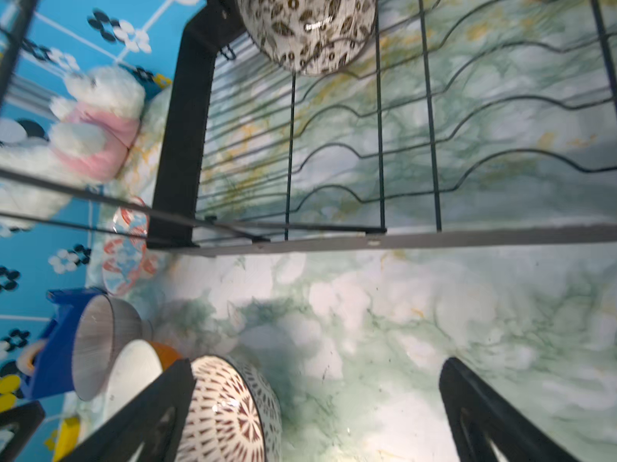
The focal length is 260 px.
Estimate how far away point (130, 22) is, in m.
0.42
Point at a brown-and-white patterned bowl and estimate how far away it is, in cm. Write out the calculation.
Pixel: (311, 35)
Edges: (252, 37), (369, 37)
Apparent size = 369 - 252 = 117 px
Real size ≈ 11.4 cm
Depth = focal length * real size / apparent size = 260 * 11.4 / 117 = 25.3 cm
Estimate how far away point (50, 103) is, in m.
0.57
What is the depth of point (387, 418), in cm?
18.6
